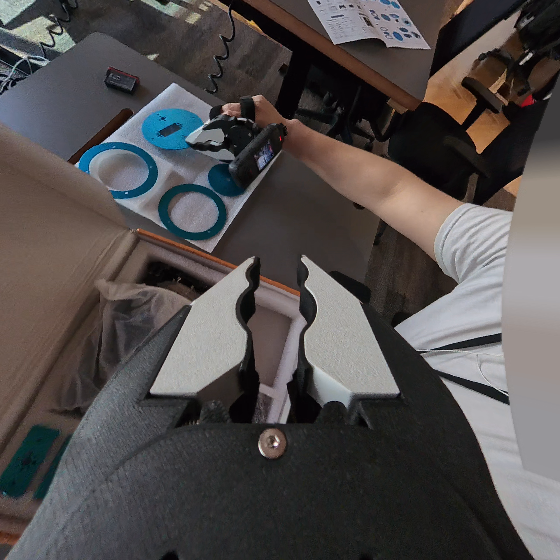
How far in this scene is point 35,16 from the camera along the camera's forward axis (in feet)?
4.161

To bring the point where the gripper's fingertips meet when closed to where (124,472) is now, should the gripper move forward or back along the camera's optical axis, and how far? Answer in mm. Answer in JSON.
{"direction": "back", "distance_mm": 107}

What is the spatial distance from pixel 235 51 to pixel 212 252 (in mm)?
1964

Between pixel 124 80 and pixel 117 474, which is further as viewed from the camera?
pixel 124 80

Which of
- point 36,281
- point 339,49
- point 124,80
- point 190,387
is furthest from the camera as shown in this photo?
point 339,49

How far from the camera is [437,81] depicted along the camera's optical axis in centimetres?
238.4

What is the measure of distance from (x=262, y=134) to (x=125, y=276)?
301mm

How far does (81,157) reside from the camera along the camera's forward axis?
40.0cm

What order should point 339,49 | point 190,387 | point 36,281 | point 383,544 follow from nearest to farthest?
point 383,544, point 190,387, point 36,281, point 339,49

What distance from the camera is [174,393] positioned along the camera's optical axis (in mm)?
64

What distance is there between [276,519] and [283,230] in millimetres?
474

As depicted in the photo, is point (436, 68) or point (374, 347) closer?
point (374, 347)

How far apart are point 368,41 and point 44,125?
83.6 cm

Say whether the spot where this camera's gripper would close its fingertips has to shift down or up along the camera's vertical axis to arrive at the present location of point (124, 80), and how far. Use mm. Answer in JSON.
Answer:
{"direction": "up", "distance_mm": 395}

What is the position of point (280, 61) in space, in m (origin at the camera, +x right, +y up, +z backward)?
(0.005, 1.621, -1.740)

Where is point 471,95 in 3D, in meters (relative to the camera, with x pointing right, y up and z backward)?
(2.028, 1.951, -2.488)

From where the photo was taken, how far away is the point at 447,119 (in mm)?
1263

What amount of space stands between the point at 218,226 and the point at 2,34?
73.49 inches

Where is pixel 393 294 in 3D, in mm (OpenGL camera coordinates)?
(686, -87, -1422)

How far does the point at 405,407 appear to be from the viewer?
6.0cm

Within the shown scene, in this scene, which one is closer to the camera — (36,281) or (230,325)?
(230,325)

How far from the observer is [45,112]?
1.403 ft

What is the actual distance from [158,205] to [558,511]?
25.61 inches

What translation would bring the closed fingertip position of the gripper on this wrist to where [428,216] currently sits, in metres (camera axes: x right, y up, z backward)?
(0.258, 0.095, -0.253)

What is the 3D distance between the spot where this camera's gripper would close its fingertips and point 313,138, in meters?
0.385

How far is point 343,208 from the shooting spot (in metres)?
0.557

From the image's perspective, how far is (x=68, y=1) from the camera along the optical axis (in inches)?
53.41
